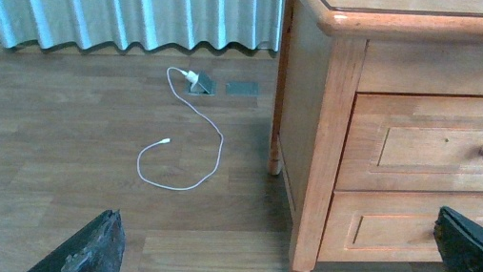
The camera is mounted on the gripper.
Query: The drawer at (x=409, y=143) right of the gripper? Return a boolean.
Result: True
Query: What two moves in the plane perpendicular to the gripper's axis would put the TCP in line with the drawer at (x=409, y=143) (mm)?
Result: Right 212 millimeters / down 165 millimeters.
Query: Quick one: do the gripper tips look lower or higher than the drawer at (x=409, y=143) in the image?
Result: Lower.
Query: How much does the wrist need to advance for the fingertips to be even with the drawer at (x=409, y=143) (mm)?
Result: 344 millimeters.
